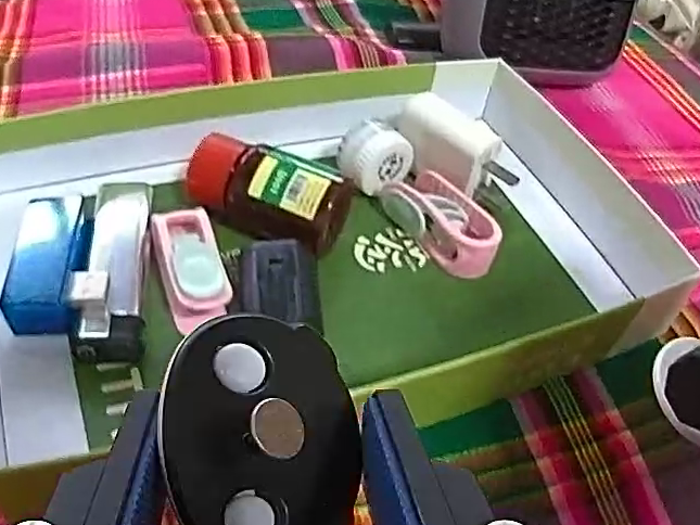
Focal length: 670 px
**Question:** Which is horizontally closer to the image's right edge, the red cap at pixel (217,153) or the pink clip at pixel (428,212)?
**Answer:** The pink clip.

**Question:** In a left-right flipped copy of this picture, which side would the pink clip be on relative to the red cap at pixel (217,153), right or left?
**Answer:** Left.

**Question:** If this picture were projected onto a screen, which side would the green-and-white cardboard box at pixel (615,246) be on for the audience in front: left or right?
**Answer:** Right.

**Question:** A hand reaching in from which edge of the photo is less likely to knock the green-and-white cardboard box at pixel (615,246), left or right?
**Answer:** Left.

